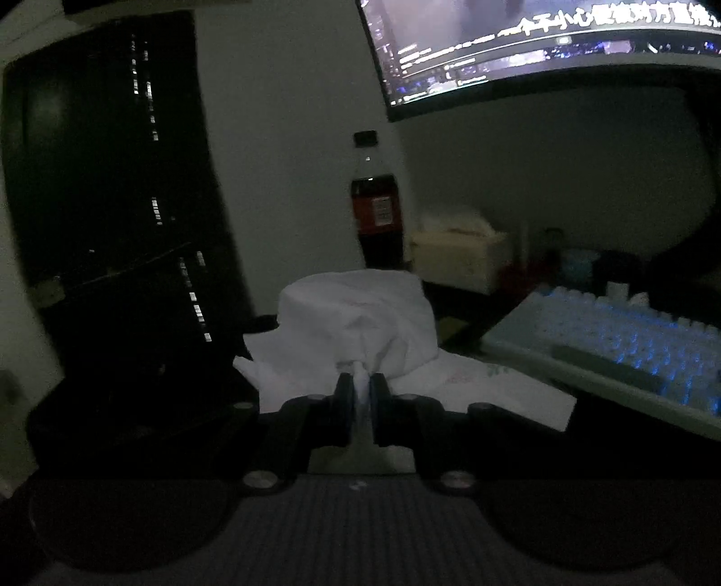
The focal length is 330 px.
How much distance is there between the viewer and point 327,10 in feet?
2.159

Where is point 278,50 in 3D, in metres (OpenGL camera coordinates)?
(-0.266, 0.843, -0.892)

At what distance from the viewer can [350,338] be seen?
5.74 inches

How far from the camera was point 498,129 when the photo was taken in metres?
0.493

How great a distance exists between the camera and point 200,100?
1.013 meters

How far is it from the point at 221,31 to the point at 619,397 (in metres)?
1.517

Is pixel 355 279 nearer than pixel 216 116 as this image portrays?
Yes

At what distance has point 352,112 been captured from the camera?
29.73 inches

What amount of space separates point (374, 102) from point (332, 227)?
399mm

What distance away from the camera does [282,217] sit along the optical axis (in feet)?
3.829

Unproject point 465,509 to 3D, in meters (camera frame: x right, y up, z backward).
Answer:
(0.018, -0.035, -0.047)

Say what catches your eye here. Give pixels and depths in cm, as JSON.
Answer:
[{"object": "dark tower case", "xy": [112, 180], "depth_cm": 91.9}, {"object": "lit keyboard", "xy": [630, 342], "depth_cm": 23.3}, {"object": "cream tissue box", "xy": [456, 256], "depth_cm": 46.7}, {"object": "cola bottle", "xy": [376, 215], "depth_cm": 39.4}]

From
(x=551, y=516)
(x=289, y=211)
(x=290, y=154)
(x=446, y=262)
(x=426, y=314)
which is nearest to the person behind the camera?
(x=551, y=516)

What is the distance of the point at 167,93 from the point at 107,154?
0.317m

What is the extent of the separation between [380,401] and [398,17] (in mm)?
381

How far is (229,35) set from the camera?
0.941 metres

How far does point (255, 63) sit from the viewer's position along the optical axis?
39.39 inches

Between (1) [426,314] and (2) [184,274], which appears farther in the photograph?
(2) [184,274]
